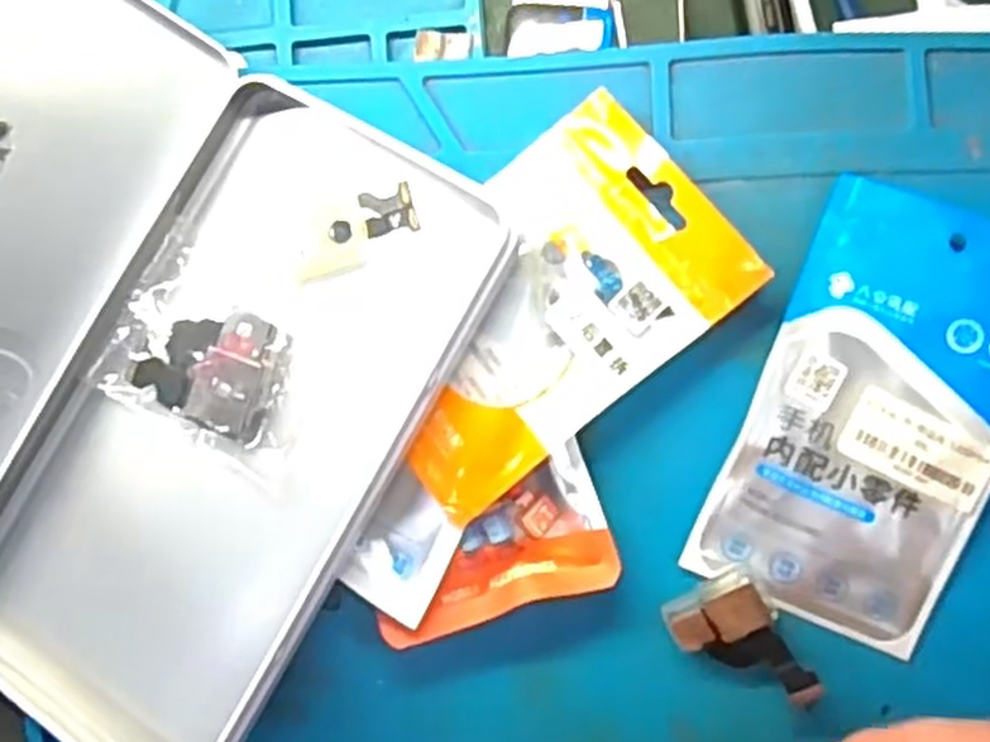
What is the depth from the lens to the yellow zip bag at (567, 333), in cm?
27.4
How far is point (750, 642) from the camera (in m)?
0.262
